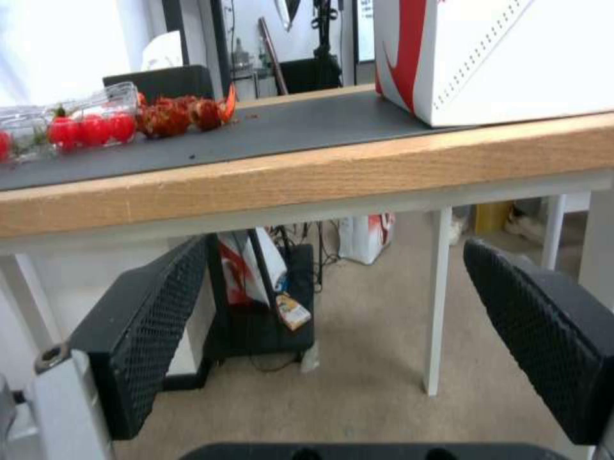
Question: How far do you reckon pixel (156, 152) is from the orange food at (181, 115)?
A. 20.3 centimetres
B. 10.1 centimetres
C. 14.3 centimetres
D. 28.9 centimetres
Answer: B

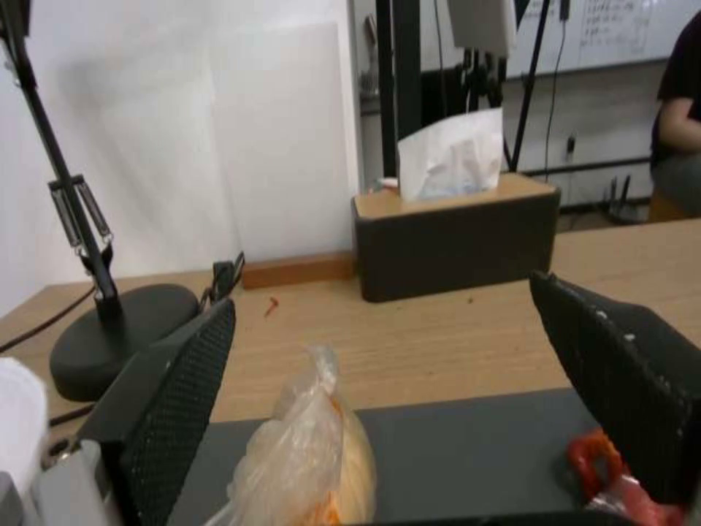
Question: How far do you reckon the tissue box at (453, 234) is from pixel (70, 33)?
A. 53.4 centimetres
B. 33.1 centimetres
Answer: A

